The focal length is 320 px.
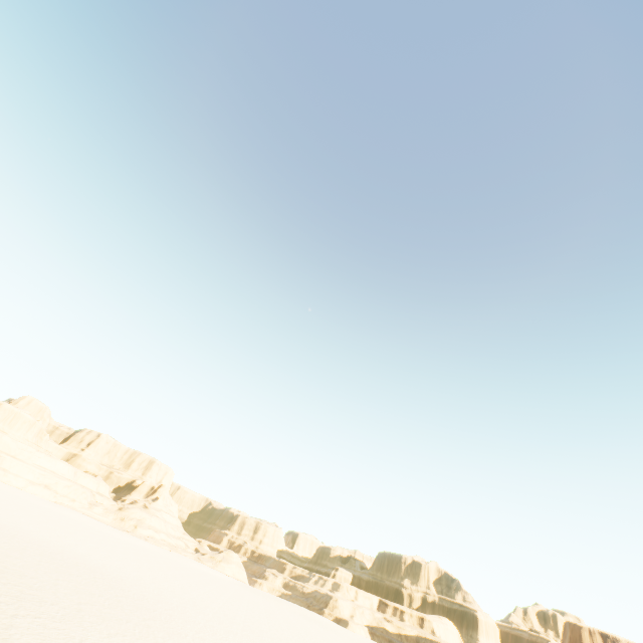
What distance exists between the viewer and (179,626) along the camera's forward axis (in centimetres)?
1856

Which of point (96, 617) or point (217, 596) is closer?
point (96, 617)

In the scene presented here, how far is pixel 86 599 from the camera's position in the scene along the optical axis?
53.2ft

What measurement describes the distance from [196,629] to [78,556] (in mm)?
14160

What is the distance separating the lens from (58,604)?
1390 cm

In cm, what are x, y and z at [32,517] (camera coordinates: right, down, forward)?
(-3327, 2262, 3703)

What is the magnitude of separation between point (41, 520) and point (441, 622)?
288 ft

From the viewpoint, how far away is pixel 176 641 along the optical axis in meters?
15.7

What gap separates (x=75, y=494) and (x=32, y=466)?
38.2ft

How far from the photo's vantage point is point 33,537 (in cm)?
2620

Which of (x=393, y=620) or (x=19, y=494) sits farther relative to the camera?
(x=393, y=620)

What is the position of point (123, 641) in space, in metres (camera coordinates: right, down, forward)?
(-7.96, 12.84, 12.90)

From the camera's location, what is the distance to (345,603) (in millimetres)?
73562

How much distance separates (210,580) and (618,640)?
71426 mm

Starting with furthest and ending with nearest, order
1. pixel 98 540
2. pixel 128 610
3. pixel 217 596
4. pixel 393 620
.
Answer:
pixel 393 620
pixel 98 540
pixel 217 596
pixel 128 610

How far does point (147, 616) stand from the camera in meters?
17.8

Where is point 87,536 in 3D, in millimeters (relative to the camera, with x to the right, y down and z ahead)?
(-30947, 28418, 42594)

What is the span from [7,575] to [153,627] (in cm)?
721

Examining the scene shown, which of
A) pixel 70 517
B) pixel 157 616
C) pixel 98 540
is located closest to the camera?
pixel 157 616

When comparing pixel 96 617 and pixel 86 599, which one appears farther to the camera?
pixel 86 599

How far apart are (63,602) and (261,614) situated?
34.7 meters

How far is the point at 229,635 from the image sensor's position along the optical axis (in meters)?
21.6

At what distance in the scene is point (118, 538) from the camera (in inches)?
2324
